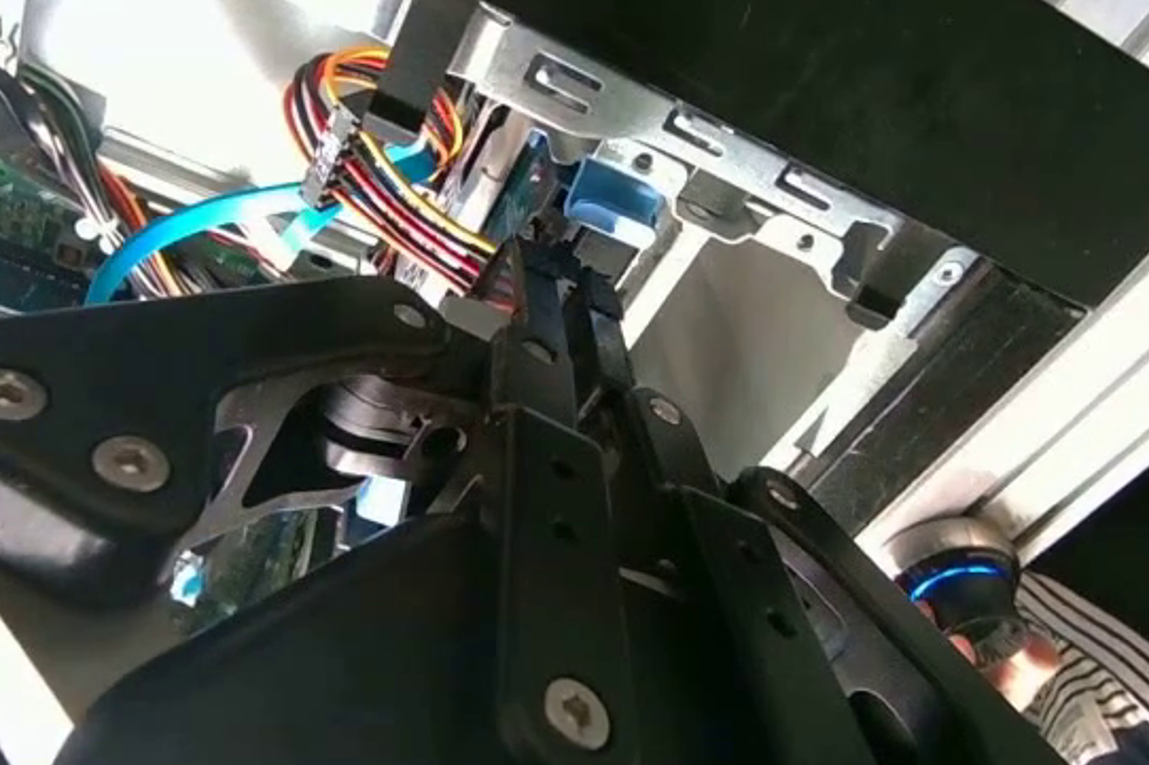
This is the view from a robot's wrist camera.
**Question:** I'm curious how wide the blue bracket near (607, 193) is. [millimeters] No need to be exact.
**Answer:** 12 millimeters.

**Question:** From the image, estimate how long the blue bracket near (607, 193) really is. [millimeters] No need to be exact.
**Answer:** 17 millimeters.

**Question:** How far back from the lens is the blue bracket near (607, 193) in millimeters? No need to be exact.
**Answer:** 150 millimeters.

